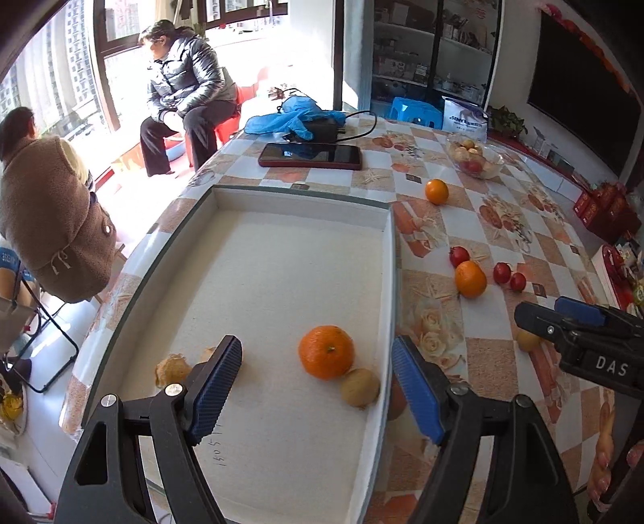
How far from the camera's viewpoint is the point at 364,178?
330mm

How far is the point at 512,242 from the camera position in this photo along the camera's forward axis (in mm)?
263

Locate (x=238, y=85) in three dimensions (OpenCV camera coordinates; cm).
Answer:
(-47.9, -117.2, 114.6)

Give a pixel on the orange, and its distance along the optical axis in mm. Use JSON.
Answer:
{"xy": [326, 352], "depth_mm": 151}

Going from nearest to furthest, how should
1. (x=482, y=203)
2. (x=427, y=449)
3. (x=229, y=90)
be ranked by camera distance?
(x=427, y=449)
(x=482, y=203)
(x=229, y=90)

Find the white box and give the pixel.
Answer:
(387, 258)

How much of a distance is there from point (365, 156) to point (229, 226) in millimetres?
255

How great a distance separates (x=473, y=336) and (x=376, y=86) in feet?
6.14

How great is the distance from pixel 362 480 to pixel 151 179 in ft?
6.12

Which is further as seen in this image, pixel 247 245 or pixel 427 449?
pixel 247 245

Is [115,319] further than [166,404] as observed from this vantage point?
Yes

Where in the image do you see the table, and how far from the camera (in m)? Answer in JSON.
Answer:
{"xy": [503, 386], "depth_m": 0.156}

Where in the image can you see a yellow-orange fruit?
(528, 340)

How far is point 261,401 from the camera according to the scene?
0.514 ft

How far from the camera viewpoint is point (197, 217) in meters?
0.24

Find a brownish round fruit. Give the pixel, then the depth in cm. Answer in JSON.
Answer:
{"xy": [358, 388], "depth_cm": 14.5}

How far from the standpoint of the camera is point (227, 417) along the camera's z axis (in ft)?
0.48

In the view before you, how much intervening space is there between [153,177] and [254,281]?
1.72 m

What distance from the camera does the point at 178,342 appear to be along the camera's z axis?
0.18 metres

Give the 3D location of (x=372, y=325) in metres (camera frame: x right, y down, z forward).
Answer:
(0.046, 0.041, 0.195)

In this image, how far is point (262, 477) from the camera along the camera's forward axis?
0.12 m

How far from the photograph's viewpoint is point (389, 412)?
0.15m
